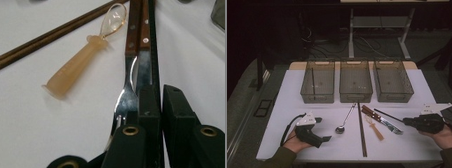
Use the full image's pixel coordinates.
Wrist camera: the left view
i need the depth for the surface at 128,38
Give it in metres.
0.206 m

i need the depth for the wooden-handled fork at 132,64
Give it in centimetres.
19.3 cm

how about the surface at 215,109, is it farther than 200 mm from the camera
no

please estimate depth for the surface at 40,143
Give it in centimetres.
16.9 cm

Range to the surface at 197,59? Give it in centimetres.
18.7 cm

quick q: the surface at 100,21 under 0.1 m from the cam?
no

